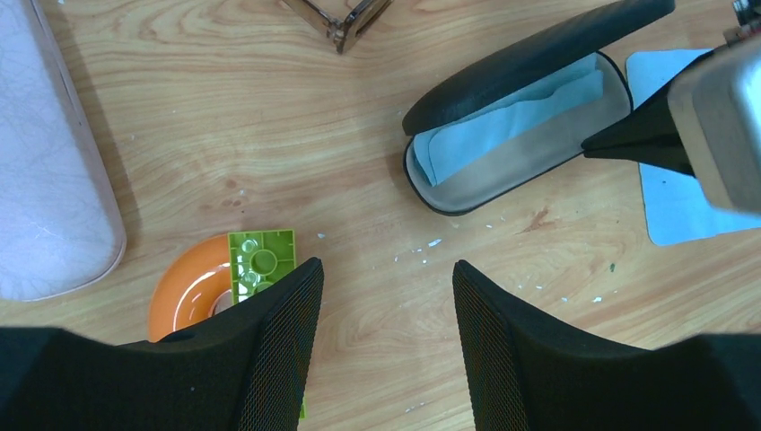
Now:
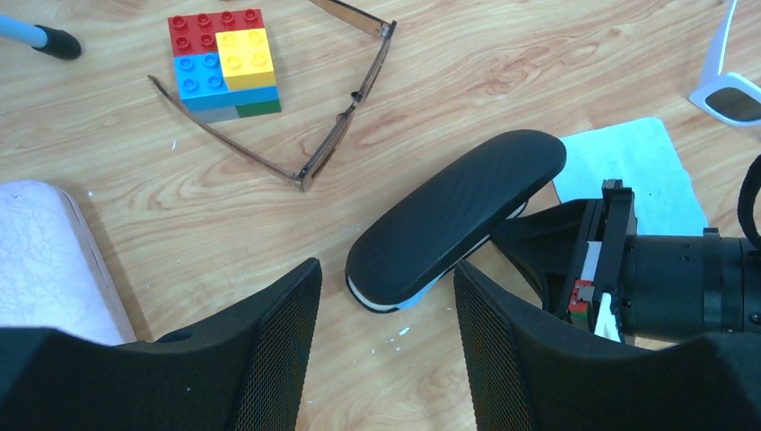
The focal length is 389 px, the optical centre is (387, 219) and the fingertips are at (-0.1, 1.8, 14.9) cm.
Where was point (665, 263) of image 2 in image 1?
out of view
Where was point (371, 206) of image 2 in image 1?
[418, 89]
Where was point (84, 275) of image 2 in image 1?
[48, 100]
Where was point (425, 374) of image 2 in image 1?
[450, 294]
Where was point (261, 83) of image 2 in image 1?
out of view
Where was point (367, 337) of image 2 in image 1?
[391, 242]
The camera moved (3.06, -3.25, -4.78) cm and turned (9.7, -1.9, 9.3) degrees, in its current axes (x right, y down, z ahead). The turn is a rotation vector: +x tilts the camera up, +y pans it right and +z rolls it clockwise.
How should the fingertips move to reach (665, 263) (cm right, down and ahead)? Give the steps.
Same point in image 1: out of view, so can't triangulate
Depth by eye ≈ 18.9 cm
Right of the camera ≈ 13.7 cm
Down from the camera ≈ 2.2 cm
From the fingertips = (right, down, depth) − fingertips = (13.7, 2.2, 18.9) − (-0.1, 1.8, 14.9) = (13.8, 0.4, 4.0) cm
Between the fingers? no
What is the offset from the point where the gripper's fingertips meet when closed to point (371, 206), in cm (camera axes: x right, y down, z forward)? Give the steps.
Same point in image 1: (418, 89)
Lens distortion: small
Without the rotation = (418, 89) rotated by (-9.7, 1.9, -9.3) degrees = (414, 154)
Shift in y = 154 − 206 = -52 px
Pixels from centre = 154 − 219 = -65 px
Depth = (focal length × move down − pixels from centre × move ahead) / shift = (389 × (-3.25) − (-65) × (-4.78)) / (-52) = (-1264.25 − 310.7) / (-52) = -1574.95 / (-52) = 30.3 cm
Right of the camera = (x − centre x) × depth / focal length = (371 − 387) × 30.3 / 389 = -1.2 cm
Down from the camera = (y − centre y) × depth / focal length = (206 − 219) × 30.3 / 389 = -1.0 cm
From the fingertips = (right, down, depth) − fingertips = (-1.2, -1.0, 30.3) − (-0.1, 1.8, 14.9) = (-1.1, -2.8, 15.4) cm
Between the fingers? no
